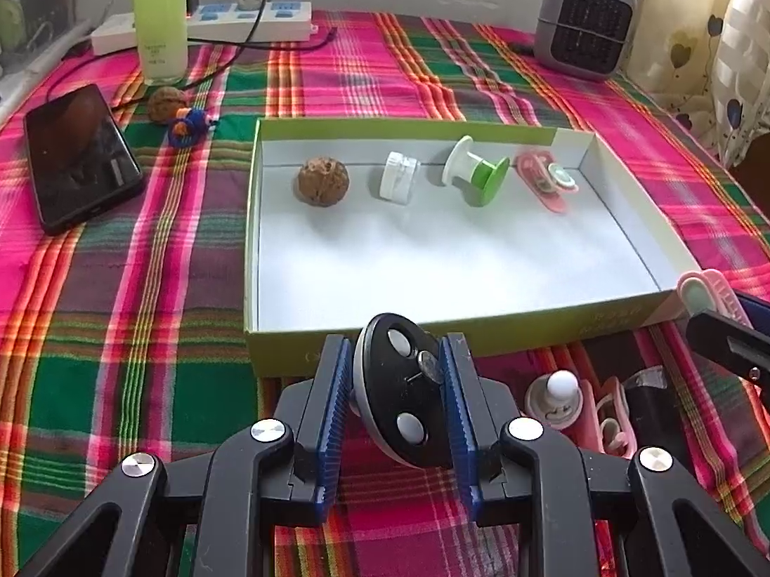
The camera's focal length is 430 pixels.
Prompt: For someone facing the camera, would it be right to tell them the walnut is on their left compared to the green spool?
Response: No

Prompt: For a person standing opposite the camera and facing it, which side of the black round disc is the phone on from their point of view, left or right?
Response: Right

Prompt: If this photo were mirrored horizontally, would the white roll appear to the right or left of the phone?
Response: Left

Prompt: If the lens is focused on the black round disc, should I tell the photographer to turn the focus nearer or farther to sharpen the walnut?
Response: Farther

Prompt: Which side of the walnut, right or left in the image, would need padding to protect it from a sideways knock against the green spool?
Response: Right

